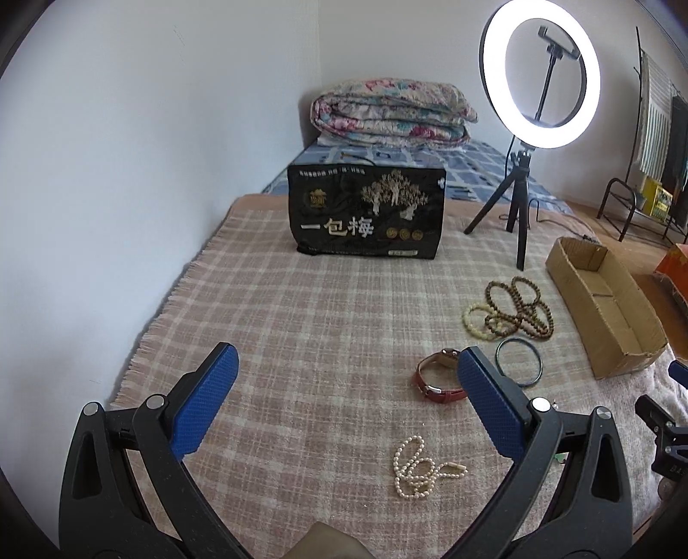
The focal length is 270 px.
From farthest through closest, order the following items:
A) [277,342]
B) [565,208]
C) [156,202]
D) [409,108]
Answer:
[409,108]
[565,208]
[156,202]
[277,342]

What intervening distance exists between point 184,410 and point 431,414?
0.771 feet

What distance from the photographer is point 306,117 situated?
1101 mm

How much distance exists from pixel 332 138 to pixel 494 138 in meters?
1.104

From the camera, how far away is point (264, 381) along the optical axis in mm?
261

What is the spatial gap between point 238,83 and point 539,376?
0.805 meters

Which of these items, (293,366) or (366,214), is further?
(366,214)

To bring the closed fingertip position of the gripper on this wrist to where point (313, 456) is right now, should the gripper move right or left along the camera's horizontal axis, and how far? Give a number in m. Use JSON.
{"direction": "left", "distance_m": 0.029}

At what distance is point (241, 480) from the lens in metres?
0.173

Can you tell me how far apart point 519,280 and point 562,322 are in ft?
0.346

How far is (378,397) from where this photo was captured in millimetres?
246

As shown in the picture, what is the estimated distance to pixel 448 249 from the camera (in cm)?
43.9

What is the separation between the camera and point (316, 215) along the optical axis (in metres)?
0.399

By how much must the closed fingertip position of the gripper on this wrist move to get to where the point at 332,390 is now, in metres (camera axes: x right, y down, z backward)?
(-0.013, 0.088, -0.124)

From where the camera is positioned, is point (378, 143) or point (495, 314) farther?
point (378, 143)

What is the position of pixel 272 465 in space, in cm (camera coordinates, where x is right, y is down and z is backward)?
(-6.7, 18.0, -18.9)

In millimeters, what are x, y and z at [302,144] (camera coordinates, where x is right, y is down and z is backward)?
(-192, -566, -1081)

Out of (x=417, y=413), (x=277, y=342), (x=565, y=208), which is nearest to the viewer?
(x=417, y=413)

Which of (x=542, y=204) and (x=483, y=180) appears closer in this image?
(x=542, y=204)

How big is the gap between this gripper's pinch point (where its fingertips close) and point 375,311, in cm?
21.1

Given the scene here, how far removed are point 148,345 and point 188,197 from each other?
0.879ft

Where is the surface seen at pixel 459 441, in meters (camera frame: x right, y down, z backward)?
(0.110, 0.164, -0.200)

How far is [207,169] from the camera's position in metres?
0.456

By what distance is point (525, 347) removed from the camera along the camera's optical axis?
0.892ft

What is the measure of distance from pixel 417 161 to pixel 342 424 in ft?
3.038

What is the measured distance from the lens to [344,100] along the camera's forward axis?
3.132 ft

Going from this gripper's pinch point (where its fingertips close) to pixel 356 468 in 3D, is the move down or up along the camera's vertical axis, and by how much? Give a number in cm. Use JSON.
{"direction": "down", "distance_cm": 14.2}
